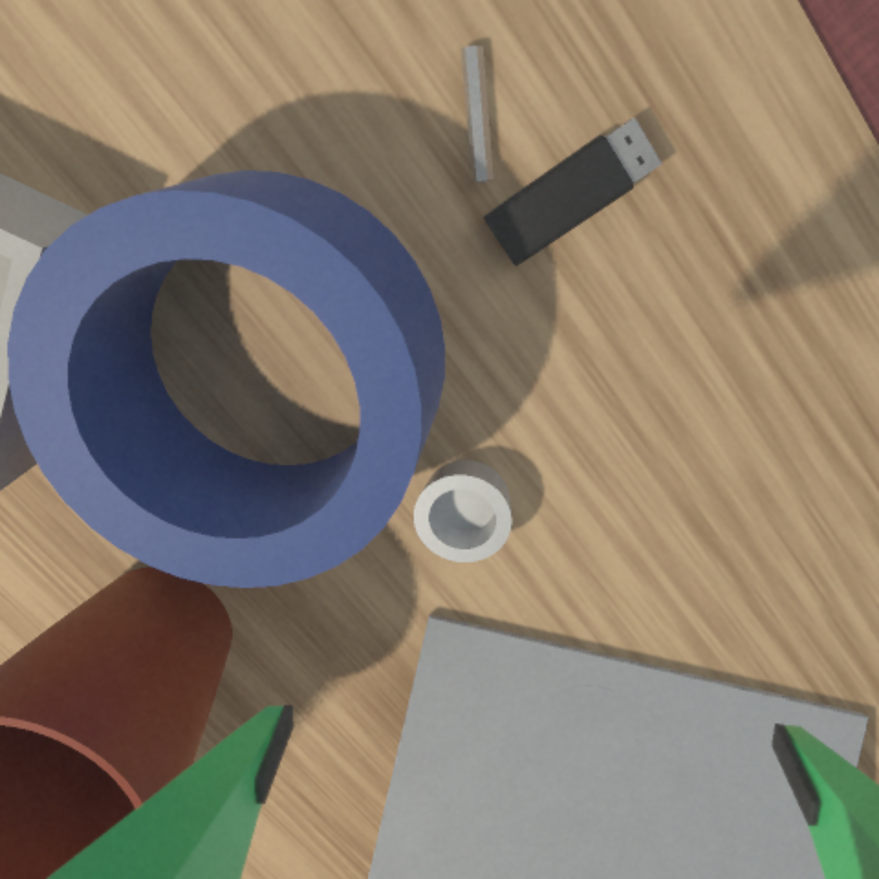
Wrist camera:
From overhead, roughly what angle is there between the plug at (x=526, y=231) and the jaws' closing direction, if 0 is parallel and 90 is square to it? approx. 36°
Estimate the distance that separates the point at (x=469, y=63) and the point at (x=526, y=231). approx. 5 centimeters
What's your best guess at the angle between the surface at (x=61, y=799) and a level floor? approx. 83°
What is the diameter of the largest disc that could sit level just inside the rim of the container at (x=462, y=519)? approx. 2 centimeters
